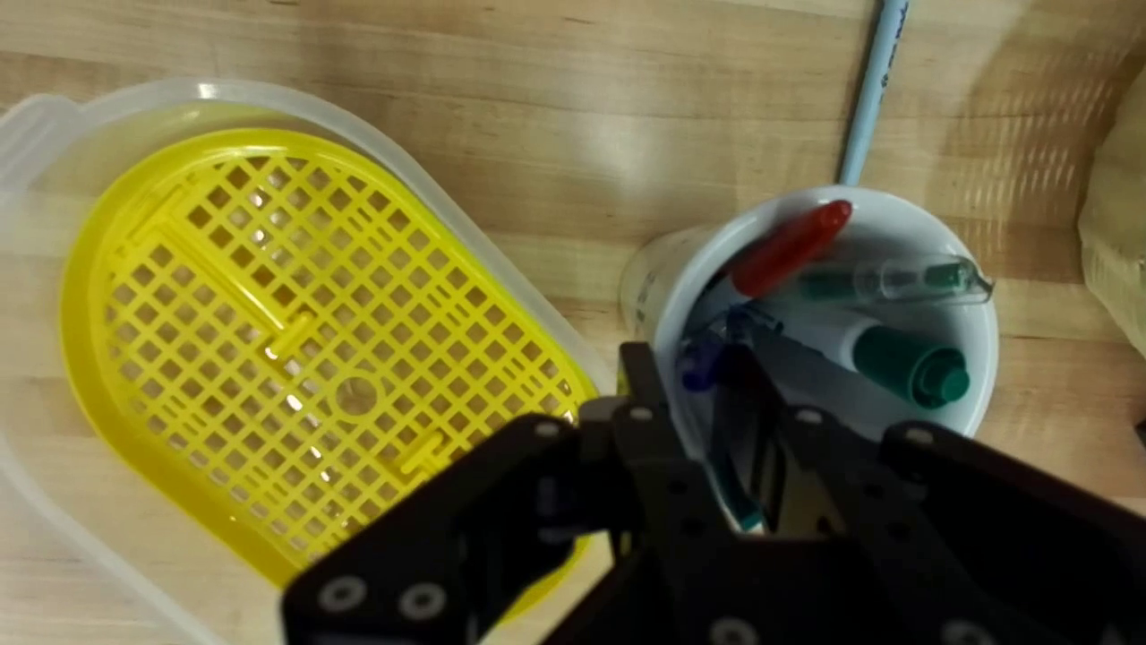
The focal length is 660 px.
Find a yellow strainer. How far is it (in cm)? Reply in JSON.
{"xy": [304, 350], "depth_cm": 27.6}
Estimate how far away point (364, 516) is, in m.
0.289
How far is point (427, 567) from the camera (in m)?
0.087
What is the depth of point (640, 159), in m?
0.285
